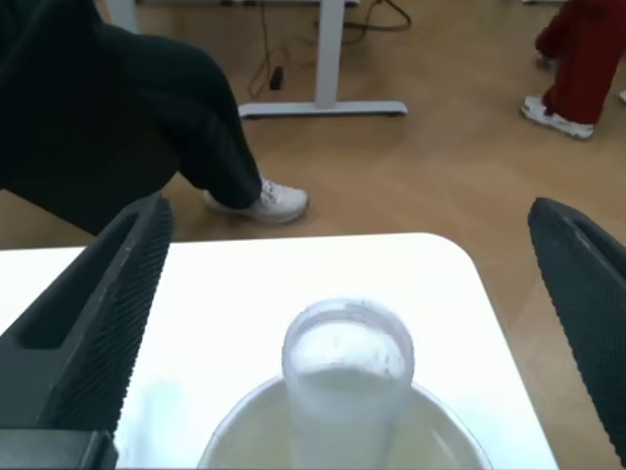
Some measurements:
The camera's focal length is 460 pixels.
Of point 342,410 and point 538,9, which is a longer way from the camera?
Point 538,9.

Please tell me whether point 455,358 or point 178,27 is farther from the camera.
Point 178,27.

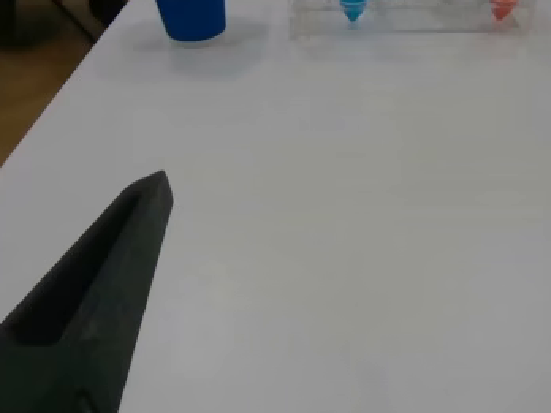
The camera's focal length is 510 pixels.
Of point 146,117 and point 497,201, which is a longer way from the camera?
Point 146,117.

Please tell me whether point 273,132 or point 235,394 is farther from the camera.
Point 273,132.

